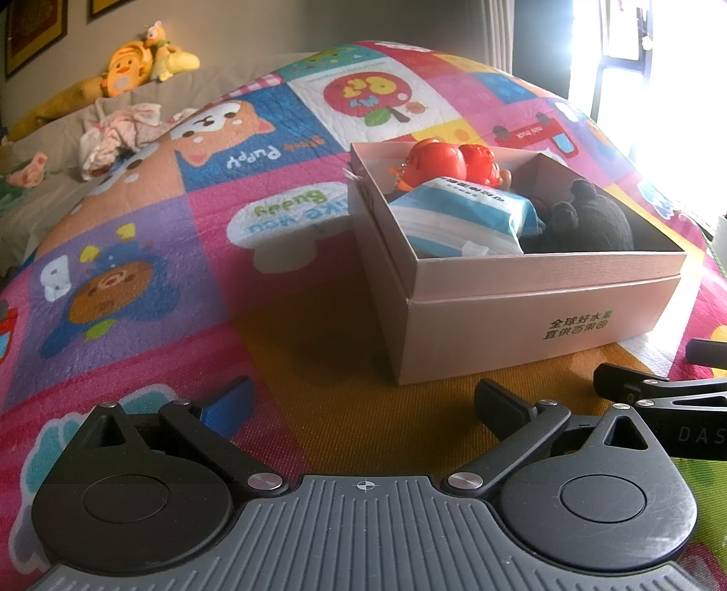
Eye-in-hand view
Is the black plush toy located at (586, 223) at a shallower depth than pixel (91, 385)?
no
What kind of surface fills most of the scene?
It is a colourful patterned mat with cartoon animals and other pictures on it.
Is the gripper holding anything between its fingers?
No, the gripper's fingers are open and it isn't holding anything.
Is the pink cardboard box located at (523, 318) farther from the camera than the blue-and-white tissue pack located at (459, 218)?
no
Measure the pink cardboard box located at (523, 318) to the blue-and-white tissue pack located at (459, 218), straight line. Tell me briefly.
Somewhere around 6.0 centimetres.
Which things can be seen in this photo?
There is an open box with a red toy, a blue-and-white packet and a dark fuzzy item in it, plus a colourful mat, a sofa with yellow toys, and a black gripper.
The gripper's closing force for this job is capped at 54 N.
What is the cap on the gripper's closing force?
The closing force is capped at 54 N.
